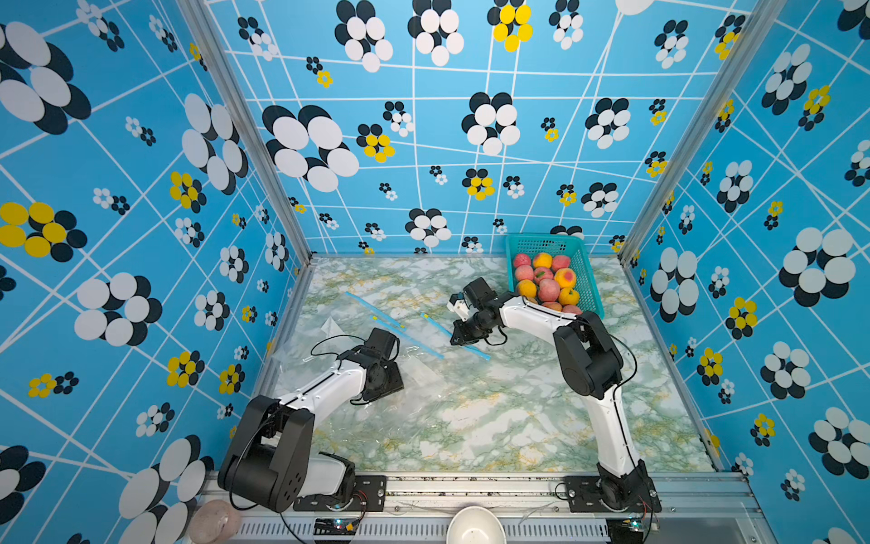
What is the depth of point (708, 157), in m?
0.88
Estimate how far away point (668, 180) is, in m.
0.99
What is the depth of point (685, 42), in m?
0.76
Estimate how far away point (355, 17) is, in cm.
73.4
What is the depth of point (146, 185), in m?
0.61
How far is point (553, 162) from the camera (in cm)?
99.4
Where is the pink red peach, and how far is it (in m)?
(549, 289), 1.048 m
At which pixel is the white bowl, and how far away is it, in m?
(473, 524), 0.691 m
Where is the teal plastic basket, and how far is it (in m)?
(588, 286), 1.022 m
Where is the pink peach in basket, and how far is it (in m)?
(522, 272), 1.106 m
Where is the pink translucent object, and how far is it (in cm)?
(214, 521), 71.3 cm
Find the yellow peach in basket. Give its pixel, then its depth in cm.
(543, 259), 114.2 cm
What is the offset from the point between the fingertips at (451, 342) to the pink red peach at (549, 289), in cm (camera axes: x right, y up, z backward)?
30.9, 15.6, -6.2
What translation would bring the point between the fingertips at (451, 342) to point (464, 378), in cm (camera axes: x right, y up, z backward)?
3.5, -9.0, 5.7
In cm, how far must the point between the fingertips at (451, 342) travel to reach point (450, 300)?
12.8
